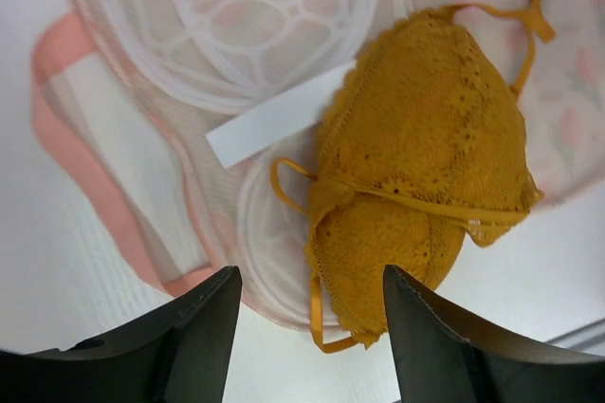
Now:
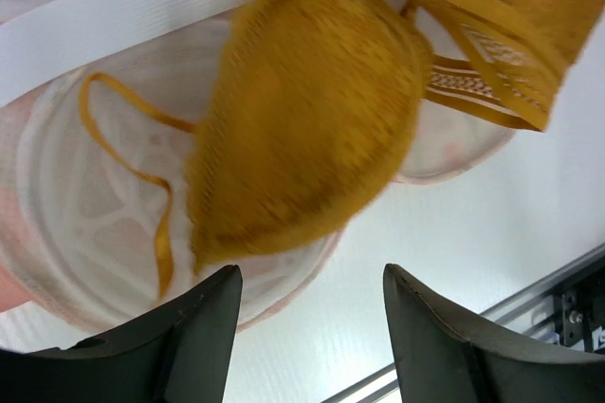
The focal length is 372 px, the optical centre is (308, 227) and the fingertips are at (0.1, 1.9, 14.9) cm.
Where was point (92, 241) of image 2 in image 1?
[271, 253]
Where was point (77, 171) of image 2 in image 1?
[266, 207]
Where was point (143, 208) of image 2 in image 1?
[301, 230]
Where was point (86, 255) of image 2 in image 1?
[267, 263]
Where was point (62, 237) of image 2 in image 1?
[255, 250]
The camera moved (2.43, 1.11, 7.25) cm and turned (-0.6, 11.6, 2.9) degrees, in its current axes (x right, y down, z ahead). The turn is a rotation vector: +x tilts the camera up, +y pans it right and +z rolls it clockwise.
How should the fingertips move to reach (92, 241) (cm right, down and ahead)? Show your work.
Match in image 1: (271, 253)
Lens distortion: small
Without the rotation = (271, 253) rotated by (0.6, -11.6, -2.9) degrees = (194, 254)
Parallax in x = 194 - 92 = 102 px
Pixels from centre = 194 - 308 = -114 px
Depth = (focal length * move right - pixels from centre * move ahead) / parallax = (372 * 2.43 - (-114) * 7.25) / 102 = (903.96 - (-826.5)) / 102 = 1730.46 / 102 = 17.0 cm
Right of the camera = (x - centre x) * depth / focal length = (92 - 308) * 17.0 / 372 = -9.9 cm
Down from the camera = (y - centre y) * depth / focal length = (241 - 227) * 17.0 / 372 = 0.6 cm
From the fingertips = (right, down, depth) - fingertips = (-9.9, 0.6, 17.0) - (0.1, 1.9, 14.9) = (-10.0, -1.3, 2.1) cm
Between the fingers? no
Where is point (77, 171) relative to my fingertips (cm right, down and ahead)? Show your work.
Match in image 1: (266, 207)
Lens distortion: small
Without the rotation = (266, 207) rotated by (0.6, -11.6, -2.9) degrees = (186, 206)
Parallax in x = 186 - 77 = 109 px
Pixels from centre = 186 - 308 = -122 px
Depth = (focal length * move right - pixels from centre * move ahead) / parallax = (372 * 2.43 - (-122) * 7.25) / 109 = (903.96 - (-884.5)) / 109 = 1788.46 / 109 = 16.4 cm
Right of the camera = (x - centre x) * depth / focal length = (77 - 308) * 16.4 / 372 = -10.2 cm
Down from the camera = (y - centre y) * depth / focal length = (171 - 227) * 16.4 / 372 = -2.5 cm
From the fingertips = (right, down, depth) - fingertips = (-10.2, -2.5, 16.4) - (0.1, 1.9, 14.9) = (-10.3, -4.4, 1.5) cm
Between the fingers? no
